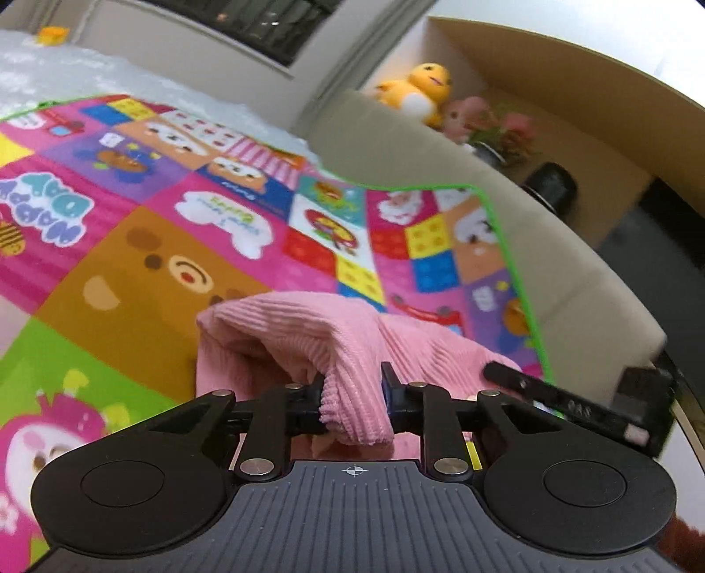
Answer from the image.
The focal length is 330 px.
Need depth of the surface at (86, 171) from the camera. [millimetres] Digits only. 291
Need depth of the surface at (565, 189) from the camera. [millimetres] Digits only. 989
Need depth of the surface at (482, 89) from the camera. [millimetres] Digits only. 1473
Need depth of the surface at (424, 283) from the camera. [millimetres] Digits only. 681
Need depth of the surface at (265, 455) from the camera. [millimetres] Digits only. 63
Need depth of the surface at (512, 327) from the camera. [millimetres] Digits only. 549
